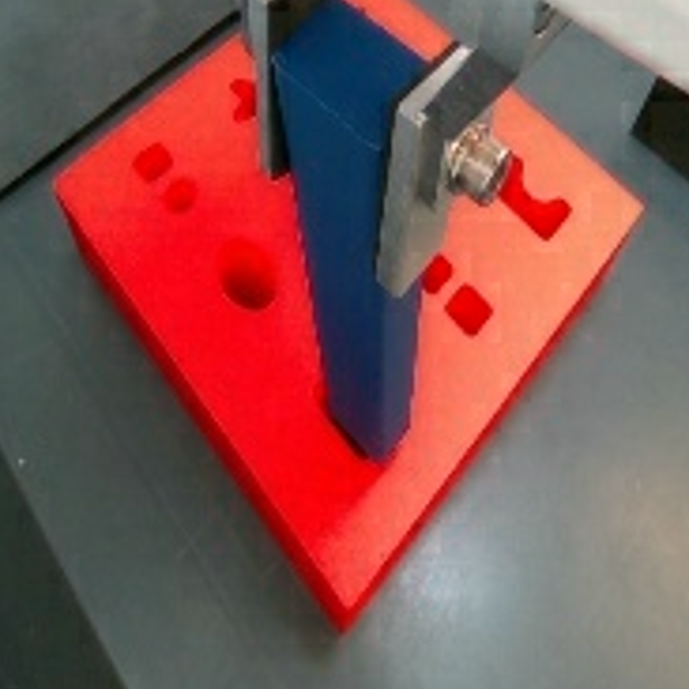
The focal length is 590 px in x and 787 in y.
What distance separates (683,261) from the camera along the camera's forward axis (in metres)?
0.377

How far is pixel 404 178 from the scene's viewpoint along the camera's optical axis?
11.9 cm

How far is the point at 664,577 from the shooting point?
0.992 feet

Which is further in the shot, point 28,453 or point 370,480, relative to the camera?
point 28,453

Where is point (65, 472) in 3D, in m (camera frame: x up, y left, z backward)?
(-0.050, 0.146, -0.302)

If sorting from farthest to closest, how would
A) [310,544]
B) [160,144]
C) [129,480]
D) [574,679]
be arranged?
[160,144]
[129,480]
[574,679]
[310,544]

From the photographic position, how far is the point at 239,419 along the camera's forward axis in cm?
26.6

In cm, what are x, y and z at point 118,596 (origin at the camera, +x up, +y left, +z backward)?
(-9.2, 10.9, -28.1)

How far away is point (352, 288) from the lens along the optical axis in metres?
0.168

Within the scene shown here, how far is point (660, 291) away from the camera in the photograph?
367mm

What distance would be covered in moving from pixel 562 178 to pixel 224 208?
0.611 feet

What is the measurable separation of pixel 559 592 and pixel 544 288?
0.113 meters

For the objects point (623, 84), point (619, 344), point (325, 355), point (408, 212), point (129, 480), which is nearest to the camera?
point (408, 212)

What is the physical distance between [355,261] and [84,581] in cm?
20.9

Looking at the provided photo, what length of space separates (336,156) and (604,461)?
0.248 metres

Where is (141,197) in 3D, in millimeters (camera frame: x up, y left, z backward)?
(59, 109, -309)

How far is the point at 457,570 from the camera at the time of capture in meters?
0.297

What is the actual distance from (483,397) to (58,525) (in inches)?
8.50

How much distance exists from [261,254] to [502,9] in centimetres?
21.4

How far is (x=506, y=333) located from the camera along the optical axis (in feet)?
0.958

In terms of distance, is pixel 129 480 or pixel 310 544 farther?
pixel 129 480

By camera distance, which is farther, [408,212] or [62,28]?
[62,28]

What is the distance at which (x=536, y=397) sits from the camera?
1.098 feet
